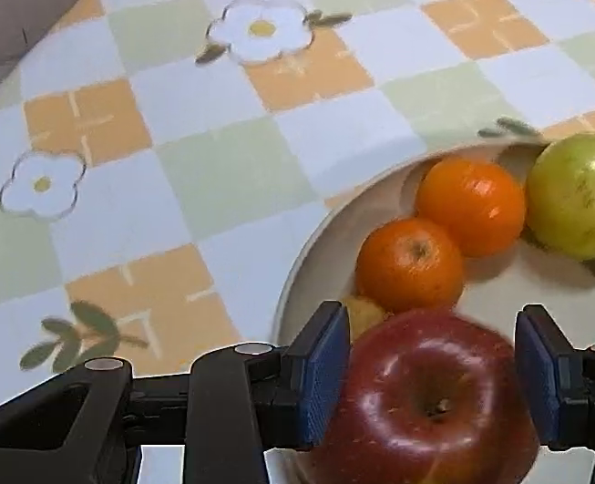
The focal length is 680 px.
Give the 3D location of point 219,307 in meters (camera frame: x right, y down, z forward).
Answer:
(-0.029, 0.024, 0.251)

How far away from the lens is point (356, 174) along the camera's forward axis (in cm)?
28.9

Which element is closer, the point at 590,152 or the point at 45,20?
the point at 590,152

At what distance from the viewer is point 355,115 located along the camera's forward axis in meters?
0.31

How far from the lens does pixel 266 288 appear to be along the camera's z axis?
0.841 feet

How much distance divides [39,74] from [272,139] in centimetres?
13.4

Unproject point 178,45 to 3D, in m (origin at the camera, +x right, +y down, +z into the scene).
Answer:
(-0.064, -0.100, 0.342)

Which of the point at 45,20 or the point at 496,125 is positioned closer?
the point at 496,125

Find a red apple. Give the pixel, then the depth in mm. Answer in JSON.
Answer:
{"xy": [432, 407], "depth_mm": 154}

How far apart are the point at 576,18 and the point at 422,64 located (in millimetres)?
111

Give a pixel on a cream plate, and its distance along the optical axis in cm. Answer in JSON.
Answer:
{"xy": [313, 244], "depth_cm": 23.5}

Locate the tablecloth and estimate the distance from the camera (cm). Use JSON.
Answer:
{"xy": [296, 88], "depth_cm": 32.2}

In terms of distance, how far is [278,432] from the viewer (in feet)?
0.35

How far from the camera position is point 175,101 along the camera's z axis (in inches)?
12.45

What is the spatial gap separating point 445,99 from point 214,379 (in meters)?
0.25

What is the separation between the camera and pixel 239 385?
9.8cm

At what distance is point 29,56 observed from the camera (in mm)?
339

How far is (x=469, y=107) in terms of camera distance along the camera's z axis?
0.31 metres

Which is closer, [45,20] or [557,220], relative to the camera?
[557,220]
